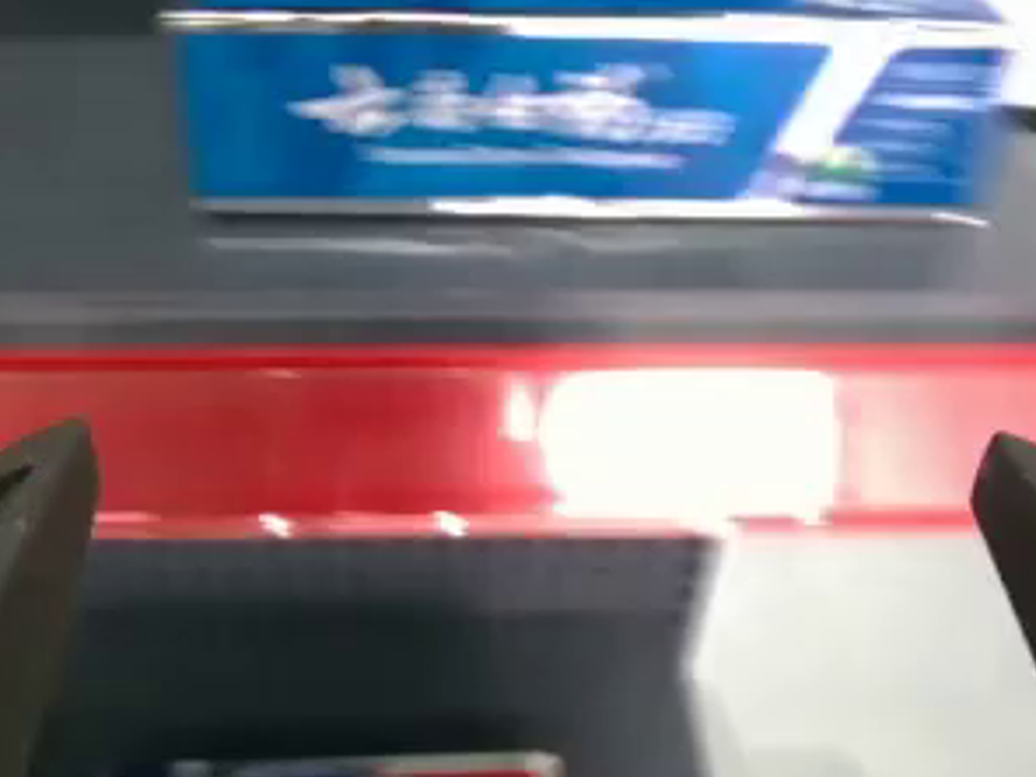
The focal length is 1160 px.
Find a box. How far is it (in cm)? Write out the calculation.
Pixel: (404, 89)
Edges: (183, 91), (999, 91)
Apparent size = 999 − 183 = 816 px
Physical size ≈ 17.2 cm
Depth = focal length × physical size / apparent size = 1160 × 17.2 / 816 = 24.5 cm
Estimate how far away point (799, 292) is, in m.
0.23
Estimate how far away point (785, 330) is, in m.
0.23
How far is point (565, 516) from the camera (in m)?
0.25
